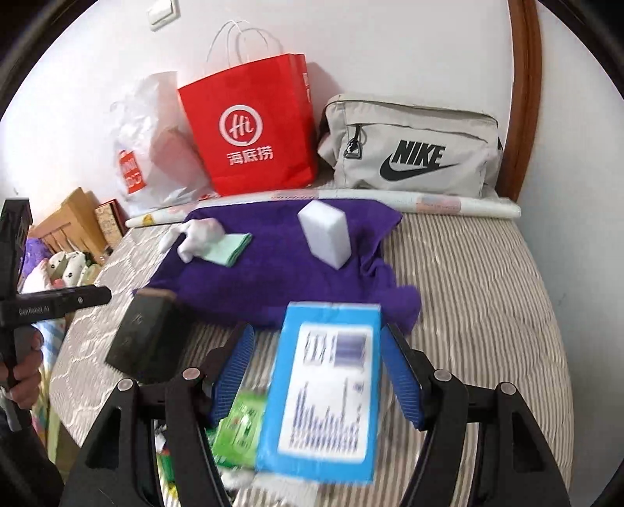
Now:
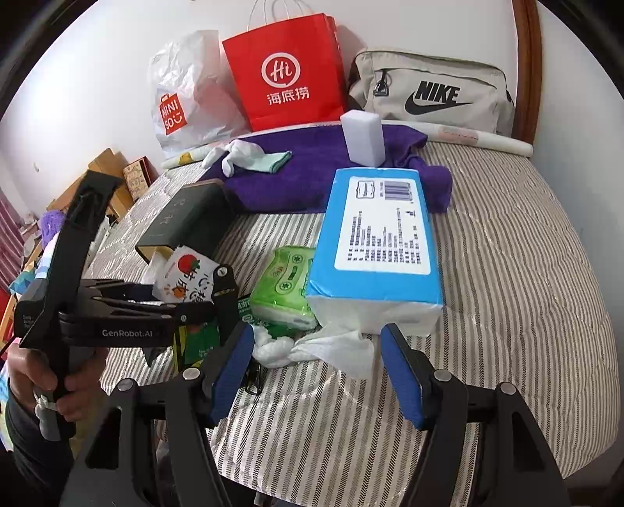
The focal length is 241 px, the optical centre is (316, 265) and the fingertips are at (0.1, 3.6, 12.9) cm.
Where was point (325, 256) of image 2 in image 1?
[270, 431]
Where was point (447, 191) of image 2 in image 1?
[414, 313]
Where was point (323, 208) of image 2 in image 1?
[278, 329]
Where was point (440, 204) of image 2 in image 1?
[405, 327]
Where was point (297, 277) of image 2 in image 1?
[251, 435]
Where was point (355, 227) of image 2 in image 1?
[300, 404]
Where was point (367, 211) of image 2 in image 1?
[313, 384]
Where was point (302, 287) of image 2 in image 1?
[256, 448]
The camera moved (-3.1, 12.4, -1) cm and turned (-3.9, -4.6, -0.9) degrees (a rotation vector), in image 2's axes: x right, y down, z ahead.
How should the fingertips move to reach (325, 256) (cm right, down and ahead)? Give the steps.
Match in image 1: (270, 431)
Lens distortion: too large to triangulate
Depth by eye ≈ 16.7 cm
Right of the camera = (x - centre x) * depth / focal length = (325 - 316) * 16.7 / 241 = 0.6 cm
Down from the camera = (y - centre y) * depth / focal length = (256 - 265) * 16.7 / 241 = -0.6 cm
From the fingertips = (right, down, depth) - fingertips = (0.6, -0.6, 16.7) - (0.1, 3.6, 12.9) = (0.5, -4.2, 3.8) cm
Between the fingers? no
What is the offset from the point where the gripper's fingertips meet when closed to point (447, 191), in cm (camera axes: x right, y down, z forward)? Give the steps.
Match in image 1: (414, 313)
Lens distortion: too large to triangulate
Depth by eye ≈ 23.7 cm
Right of the camera ≈ 15.0 cm
Down from the camera ≈ -8.5 cm
From the fingertips = (right, down, depth) - fingertips = (15.0, -8.5, 23.7) - (0.1, 3.6, 12.9) = (14.9, -12.1, 10.8) cm
Between the fingers? no
